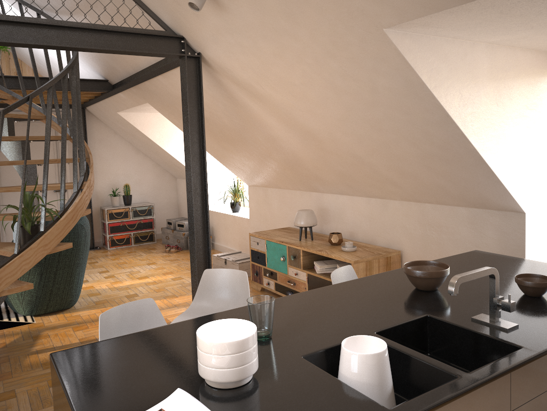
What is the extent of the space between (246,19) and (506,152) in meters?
1.91

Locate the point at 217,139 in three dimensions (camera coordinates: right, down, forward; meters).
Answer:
(-0.66, -0.53, 5.54)

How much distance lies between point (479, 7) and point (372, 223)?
8.83 ft

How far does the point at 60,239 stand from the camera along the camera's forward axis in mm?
3726

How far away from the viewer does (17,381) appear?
3390 millimetres

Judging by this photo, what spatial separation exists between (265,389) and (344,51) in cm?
205

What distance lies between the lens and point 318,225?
5.28 meters

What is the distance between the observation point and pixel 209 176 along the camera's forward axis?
7.82 metres

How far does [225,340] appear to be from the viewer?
59.3 inches

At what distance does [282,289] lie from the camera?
4.89m

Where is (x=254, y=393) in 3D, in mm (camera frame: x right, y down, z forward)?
(-55, 584, 1333)

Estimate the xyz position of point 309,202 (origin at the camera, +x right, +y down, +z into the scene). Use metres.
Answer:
(0.40, 0.19, 5.39)

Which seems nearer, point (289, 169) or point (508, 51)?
point (508, 51)

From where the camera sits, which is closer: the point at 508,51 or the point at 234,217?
the point at 508,51

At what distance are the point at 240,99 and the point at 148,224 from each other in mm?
4661

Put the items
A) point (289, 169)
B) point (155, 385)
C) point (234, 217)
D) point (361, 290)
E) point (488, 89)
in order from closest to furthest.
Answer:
point (155, 385) < point (361, 290) < point (488, 89) < point (289, 169) < point (234, 217)

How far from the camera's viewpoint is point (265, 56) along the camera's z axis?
10.9 ft

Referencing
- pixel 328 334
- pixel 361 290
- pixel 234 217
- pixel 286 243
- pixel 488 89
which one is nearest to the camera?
pixel 328 334

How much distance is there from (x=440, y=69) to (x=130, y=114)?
5.36m

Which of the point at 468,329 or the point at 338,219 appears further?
the point at 338,219

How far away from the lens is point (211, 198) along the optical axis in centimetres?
787

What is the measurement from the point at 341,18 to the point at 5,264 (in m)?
2.87

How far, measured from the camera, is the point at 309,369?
146 centimetres
